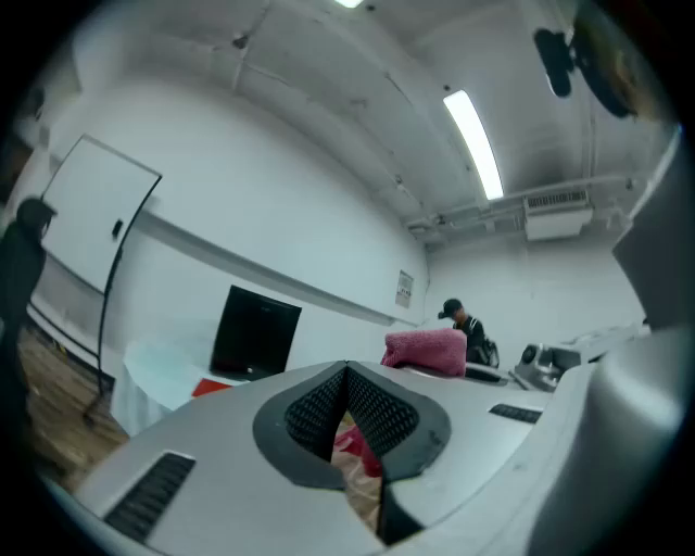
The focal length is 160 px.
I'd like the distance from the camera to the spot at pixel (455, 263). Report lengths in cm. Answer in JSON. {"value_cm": 249.2}
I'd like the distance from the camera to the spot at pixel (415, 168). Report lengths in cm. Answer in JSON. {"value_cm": 170.8}
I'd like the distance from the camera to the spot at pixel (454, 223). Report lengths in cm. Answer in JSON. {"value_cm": 217.7}
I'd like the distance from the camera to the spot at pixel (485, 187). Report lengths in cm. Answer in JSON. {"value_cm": 147.7}
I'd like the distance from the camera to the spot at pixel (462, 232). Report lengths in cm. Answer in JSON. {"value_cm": 242.2}
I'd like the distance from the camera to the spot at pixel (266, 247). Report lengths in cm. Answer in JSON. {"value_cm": 124.6}
